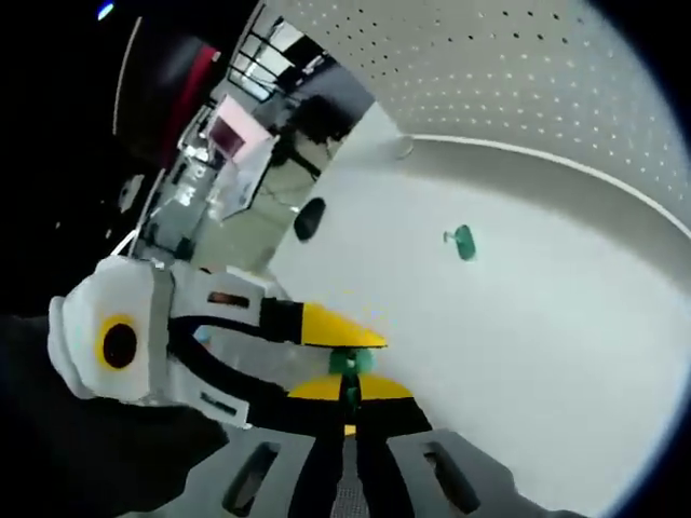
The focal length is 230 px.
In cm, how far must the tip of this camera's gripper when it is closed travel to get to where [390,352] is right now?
15.7

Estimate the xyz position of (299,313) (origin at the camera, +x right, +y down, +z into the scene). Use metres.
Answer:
(-0.025, 0.023, 0.112)

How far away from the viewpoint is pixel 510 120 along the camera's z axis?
0.193m

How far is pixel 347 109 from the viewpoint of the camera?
2.002 m

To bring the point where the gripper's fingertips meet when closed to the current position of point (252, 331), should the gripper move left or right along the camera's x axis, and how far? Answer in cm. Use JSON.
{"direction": "left", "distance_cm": 6.5}

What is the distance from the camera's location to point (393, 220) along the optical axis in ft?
1.133

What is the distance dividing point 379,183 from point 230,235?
116.57 inches

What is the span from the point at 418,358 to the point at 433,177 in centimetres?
26.4

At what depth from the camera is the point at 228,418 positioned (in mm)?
99

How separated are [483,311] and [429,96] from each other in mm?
298

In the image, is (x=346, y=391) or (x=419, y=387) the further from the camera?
(x=419, y=387)

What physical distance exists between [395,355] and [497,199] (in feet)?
0.783

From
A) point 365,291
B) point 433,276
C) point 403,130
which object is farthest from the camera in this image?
point 403,130

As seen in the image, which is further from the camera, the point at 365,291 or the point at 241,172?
the point at 241,172

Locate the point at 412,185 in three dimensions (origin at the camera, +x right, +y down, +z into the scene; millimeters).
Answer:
(103, -134, 344)

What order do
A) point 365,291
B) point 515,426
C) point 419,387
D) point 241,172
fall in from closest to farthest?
point 515,426 → point 419,387 → point 365,291 → point 241,172

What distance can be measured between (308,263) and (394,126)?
0.355m

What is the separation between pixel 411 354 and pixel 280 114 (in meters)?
5.364

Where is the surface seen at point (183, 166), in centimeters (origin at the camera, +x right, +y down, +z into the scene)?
(-344.6, -208.8, 346.6)

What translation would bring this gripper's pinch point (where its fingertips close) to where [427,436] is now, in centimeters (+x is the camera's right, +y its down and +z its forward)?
(1.2, -0.4, -7.6)

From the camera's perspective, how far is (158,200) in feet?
11.274

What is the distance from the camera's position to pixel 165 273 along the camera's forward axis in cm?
9.7

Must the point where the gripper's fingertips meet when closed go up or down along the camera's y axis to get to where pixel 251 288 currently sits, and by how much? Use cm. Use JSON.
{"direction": "up", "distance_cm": 4.4}

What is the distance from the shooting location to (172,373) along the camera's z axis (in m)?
0.098

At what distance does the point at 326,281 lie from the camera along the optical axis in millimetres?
396

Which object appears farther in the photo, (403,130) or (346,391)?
(403,130)

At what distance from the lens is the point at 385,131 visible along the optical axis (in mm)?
445
